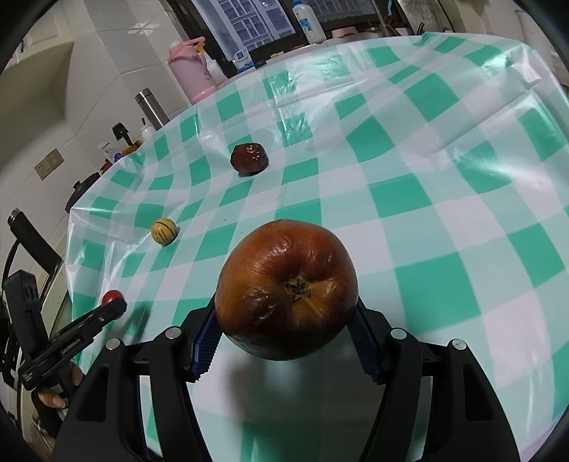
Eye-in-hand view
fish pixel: Not found.
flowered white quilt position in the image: Not in view.
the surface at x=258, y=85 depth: 36.9cm.
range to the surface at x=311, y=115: 35.3cm.
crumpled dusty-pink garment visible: False.
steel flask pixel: x=151, y=107
